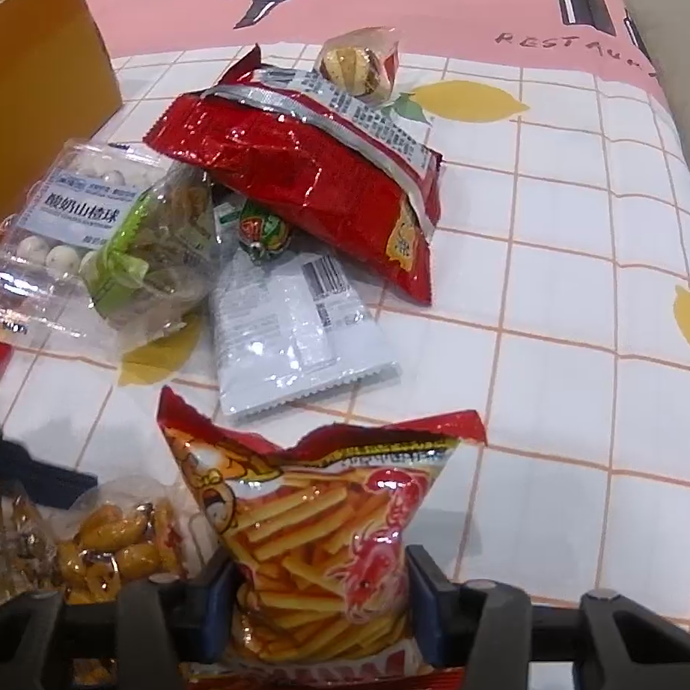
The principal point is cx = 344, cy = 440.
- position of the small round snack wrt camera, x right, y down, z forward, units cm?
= (2.0, -20.2, 26.5)
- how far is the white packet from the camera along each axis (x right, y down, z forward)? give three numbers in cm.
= (-1.1, -3.7, 22.4)
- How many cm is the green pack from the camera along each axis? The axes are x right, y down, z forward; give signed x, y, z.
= (-6.9, -7.1, 21.3)
